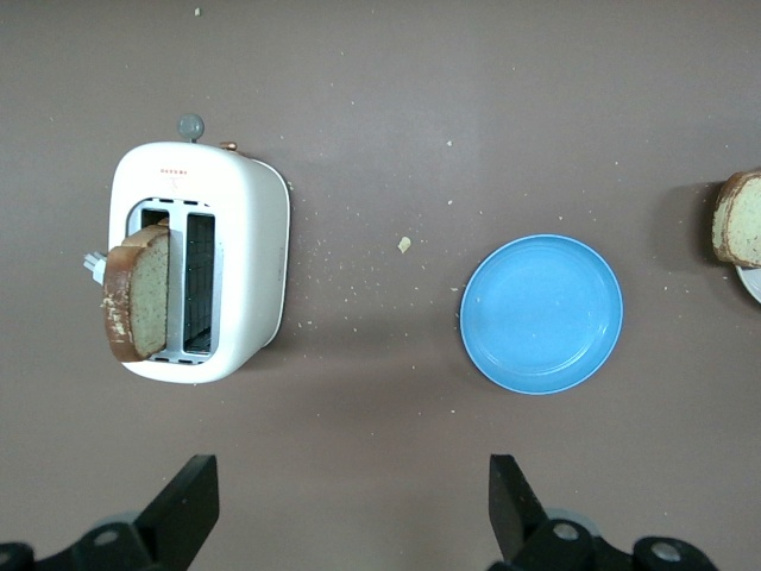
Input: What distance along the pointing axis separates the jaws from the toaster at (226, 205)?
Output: Approx. 249 millimetres.
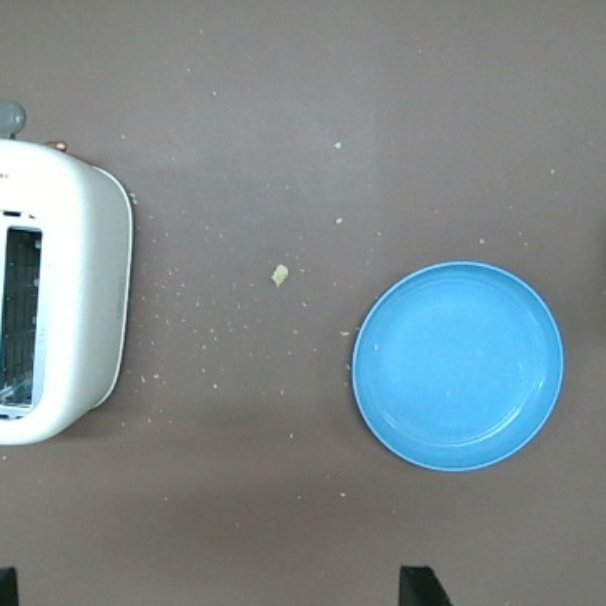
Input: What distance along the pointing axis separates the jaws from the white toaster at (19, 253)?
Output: Approx. 322 millimetres.
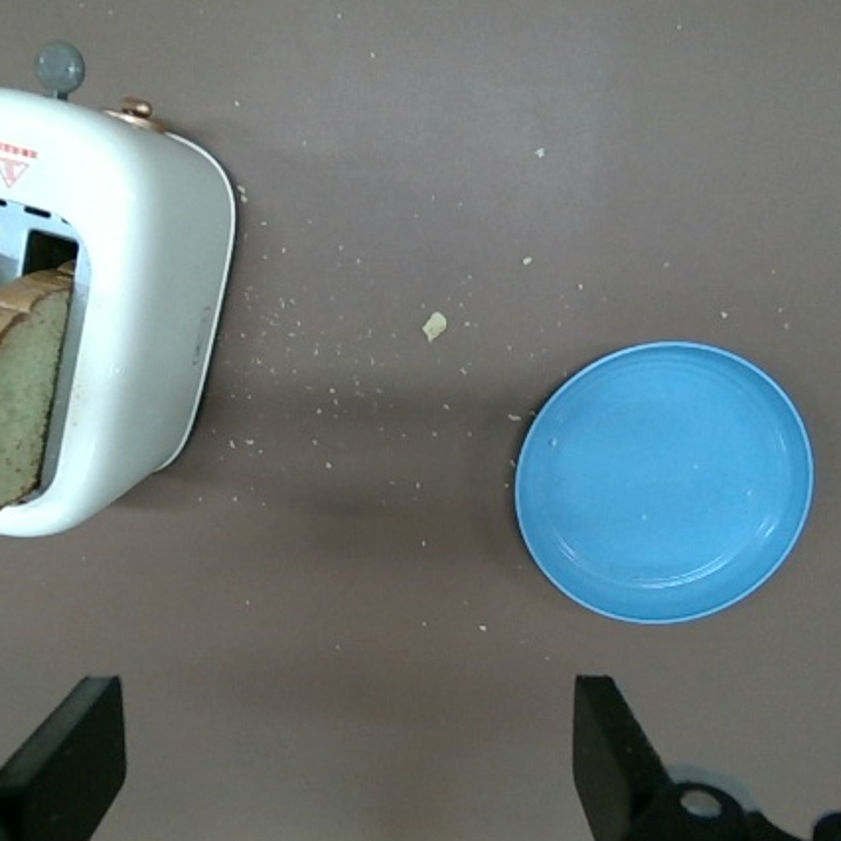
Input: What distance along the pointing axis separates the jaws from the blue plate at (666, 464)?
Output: Approx. 362 millimetres.
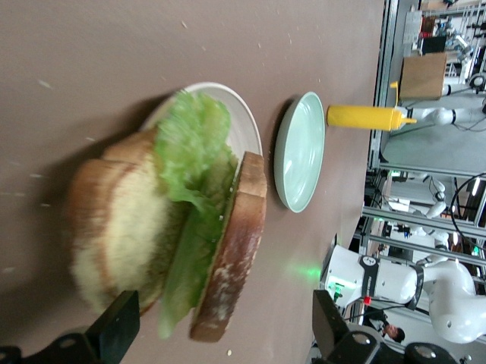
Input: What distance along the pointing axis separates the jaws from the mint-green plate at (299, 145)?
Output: Approx. 368 millimetres.
